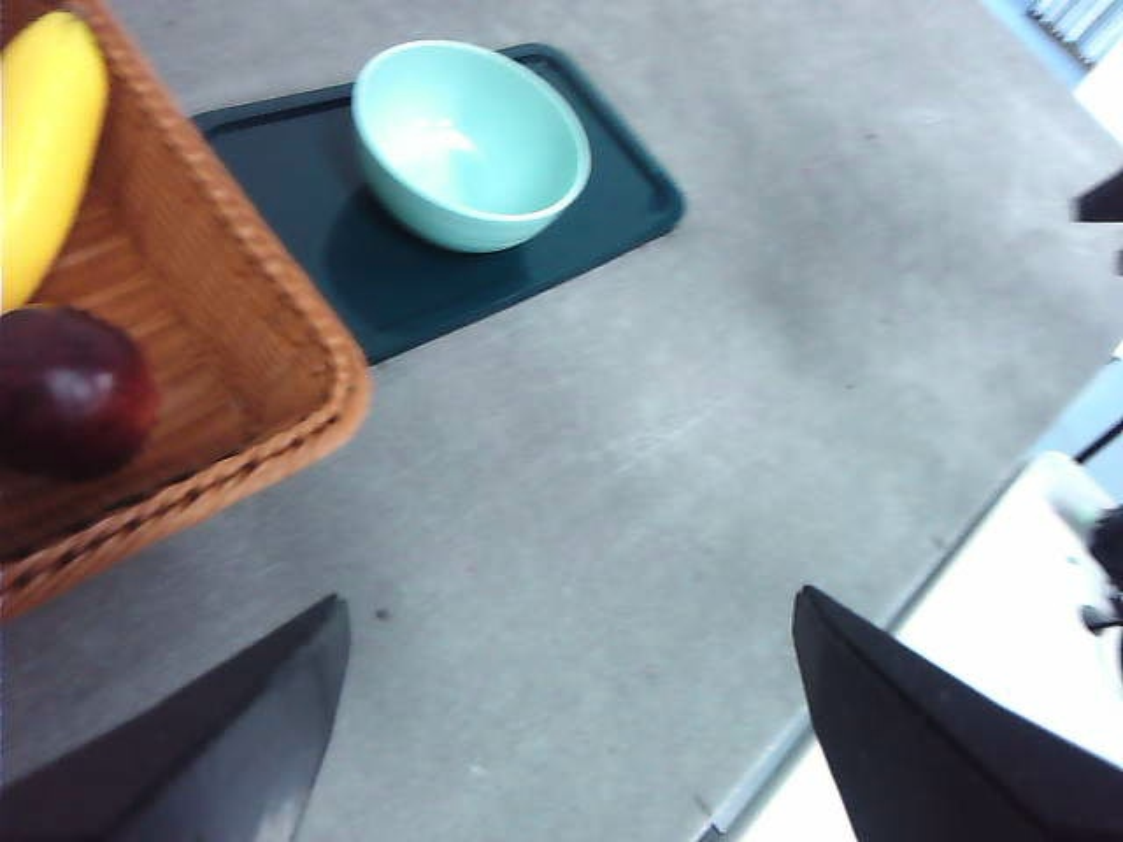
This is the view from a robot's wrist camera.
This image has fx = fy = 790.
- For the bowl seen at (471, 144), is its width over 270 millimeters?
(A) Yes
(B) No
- B
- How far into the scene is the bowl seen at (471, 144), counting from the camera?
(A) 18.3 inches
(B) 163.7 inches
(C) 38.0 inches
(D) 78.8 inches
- A
